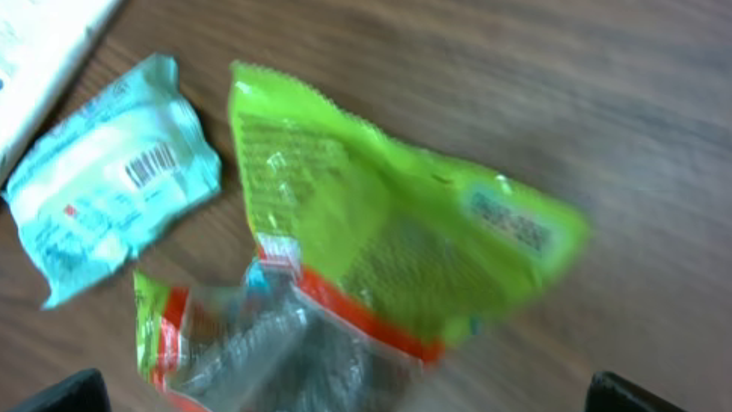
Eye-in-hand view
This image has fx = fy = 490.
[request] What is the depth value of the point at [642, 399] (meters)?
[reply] 0.079 m
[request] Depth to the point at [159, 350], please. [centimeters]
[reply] 18.7 cm
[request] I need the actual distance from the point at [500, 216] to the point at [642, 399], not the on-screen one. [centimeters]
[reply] 11.0 cm
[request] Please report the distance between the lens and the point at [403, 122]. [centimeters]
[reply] 21.5 cm
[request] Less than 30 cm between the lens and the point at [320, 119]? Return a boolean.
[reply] true
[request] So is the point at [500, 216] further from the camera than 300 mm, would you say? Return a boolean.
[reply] false
